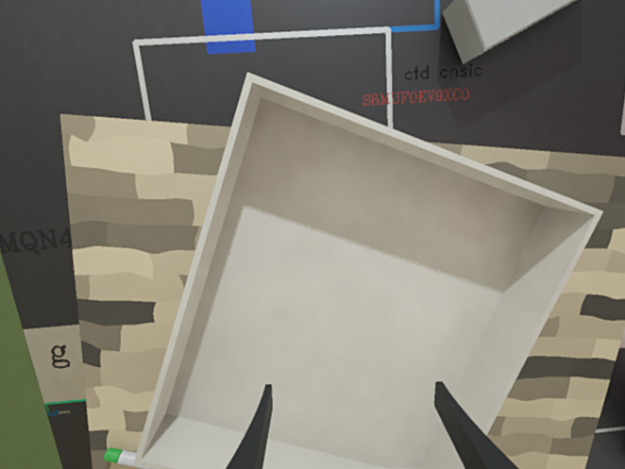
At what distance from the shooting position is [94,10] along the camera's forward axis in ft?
0.71

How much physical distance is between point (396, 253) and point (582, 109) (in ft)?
0.54

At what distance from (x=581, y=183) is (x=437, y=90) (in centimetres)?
13.0

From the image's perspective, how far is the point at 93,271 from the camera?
24.9cm

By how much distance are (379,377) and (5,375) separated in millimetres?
1300

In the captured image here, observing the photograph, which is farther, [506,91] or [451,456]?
[451,456]

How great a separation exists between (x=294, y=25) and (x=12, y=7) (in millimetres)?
170

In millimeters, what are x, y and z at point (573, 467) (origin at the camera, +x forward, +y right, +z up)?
(304, 239, -213)

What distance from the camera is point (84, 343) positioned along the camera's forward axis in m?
0.26

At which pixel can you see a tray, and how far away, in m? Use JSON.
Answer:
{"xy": [352, 296], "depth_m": 0.258}

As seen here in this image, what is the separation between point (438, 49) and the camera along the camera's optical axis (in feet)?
0.75

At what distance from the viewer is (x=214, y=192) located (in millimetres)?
195

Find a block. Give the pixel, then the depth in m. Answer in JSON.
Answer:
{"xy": [503, 12], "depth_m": 0.198}

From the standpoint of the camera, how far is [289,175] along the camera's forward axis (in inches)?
9.37

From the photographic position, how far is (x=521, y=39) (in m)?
0.23

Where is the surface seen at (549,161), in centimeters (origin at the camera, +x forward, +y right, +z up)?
(24.6, 17.3, 5.3)

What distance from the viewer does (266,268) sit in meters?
0.25

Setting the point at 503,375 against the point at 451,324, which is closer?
the point at 503,375
